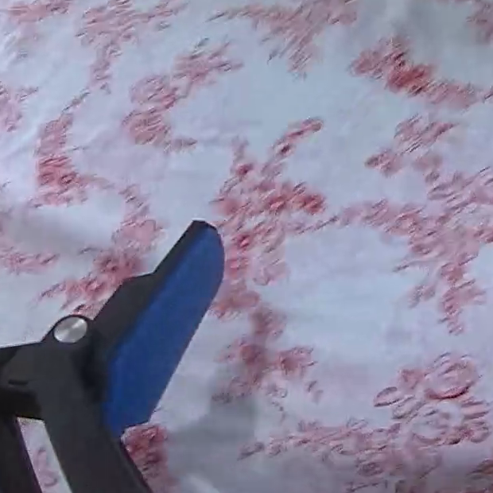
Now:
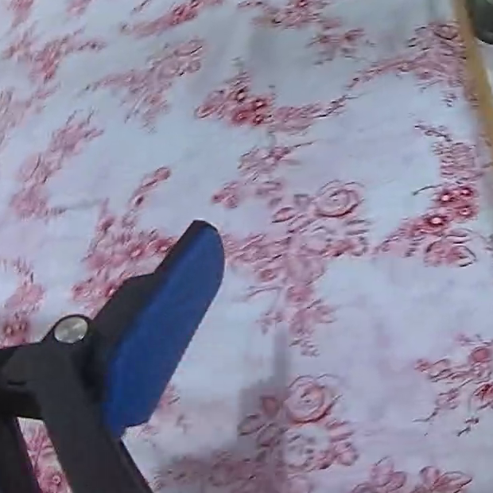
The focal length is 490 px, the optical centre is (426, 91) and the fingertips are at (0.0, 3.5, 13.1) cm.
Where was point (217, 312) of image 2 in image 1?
[363, 281]
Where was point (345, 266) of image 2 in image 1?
out of view
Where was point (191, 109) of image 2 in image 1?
[345, 62]
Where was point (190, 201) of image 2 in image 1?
[343, 160]
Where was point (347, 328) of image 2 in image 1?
out of view
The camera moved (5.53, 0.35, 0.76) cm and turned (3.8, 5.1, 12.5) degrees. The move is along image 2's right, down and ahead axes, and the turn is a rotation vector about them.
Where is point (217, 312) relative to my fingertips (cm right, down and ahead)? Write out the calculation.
Match in image 1: (363, 281)
Lens distortion: too large to triangulate
Depth by eye ~ 15.1 cm
Right of the camera ~ -7.5 cm
Down from the camera ~ 7.9 cm
From the fingertips = (right, down, depth) - fingertips = (-7.5, 7.9, 15.1) - (0.0, 3.5, 13.1) = (-7.5, 4.4, 2.0) cm
Would the fingertips close on that exact spot? no
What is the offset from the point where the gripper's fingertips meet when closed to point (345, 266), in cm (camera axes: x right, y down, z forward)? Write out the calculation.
Match in image 1: out of view, so can't triangulate
Depth by eye ~ 16.9 cm
Right of the camera ~ -3.0 cm
Down from the camera ~ 6.4 cm
From the fingertips = (right, down, depth) - fingertips = (-3.0, 6.4, 16.9) - (0.0, 3.5, 13.1) = (-3.0, 2.9, 3.8) cm
Would the fingertips close on that exact spot? no
